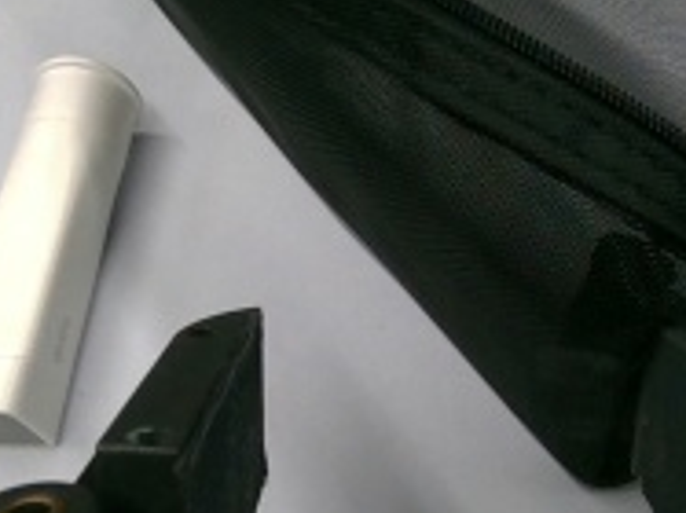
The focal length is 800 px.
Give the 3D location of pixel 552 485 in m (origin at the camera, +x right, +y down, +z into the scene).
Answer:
(0.039, 0.043, 0.146)

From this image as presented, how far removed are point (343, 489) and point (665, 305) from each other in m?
0.08

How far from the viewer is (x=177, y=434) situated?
0.235ft

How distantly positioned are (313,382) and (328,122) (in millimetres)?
56

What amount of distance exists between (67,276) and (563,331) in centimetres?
10.9

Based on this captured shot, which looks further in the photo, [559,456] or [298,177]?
[298,177]

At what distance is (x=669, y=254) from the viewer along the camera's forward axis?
93 mm

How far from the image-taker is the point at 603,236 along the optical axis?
0.10 m

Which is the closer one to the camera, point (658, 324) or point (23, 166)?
point (658, 324)

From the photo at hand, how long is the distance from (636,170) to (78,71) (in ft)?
0.47

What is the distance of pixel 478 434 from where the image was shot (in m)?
0.15

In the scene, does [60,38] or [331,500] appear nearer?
[331,500]

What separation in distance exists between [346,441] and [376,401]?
1.0cm

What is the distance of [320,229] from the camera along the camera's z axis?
7.35 inches

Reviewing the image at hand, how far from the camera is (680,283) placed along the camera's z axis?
0.09 metres

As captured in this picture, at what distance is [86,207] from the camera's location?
0.588 ft

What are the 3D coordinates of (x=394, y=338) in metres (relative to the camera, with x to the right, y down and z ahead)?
(0.011, 0.018, 0.168)

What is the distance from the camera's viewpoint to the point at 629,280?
0.306 ft

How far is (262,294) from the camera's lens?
0.586 feet

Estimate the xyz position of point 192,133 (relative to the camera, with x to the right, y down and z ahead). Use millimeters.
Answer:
(-39, -31, 210)

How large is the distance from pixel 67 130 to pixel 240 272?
5.0cm

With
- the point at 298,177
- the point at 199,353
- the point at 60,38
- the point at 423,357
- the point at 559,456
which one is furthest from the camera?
the point at 60,38

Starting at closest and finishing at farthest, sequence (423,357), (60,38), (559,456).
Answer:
(559,456) → (423,357) → (60,38)
